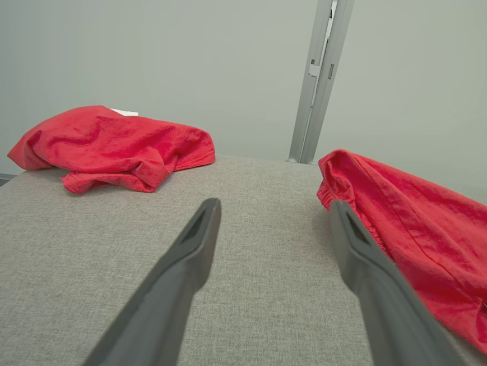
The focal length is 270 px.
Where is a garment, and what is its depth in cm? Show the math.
Position in the image: (121, 150)
Edges: (10, 150), (213, 147)
Apparent size = √((213 - 10)² + (150 - 147)²) = 203 px
True size ≈ 27.2 cm
Depth = focal length · true size / apparent size = 270 · 27.2 / 203 = 36.2 cm
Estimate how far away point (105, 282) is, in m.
0.218
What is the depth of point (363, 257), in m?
0.076
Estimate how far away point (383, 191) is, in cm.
24.0
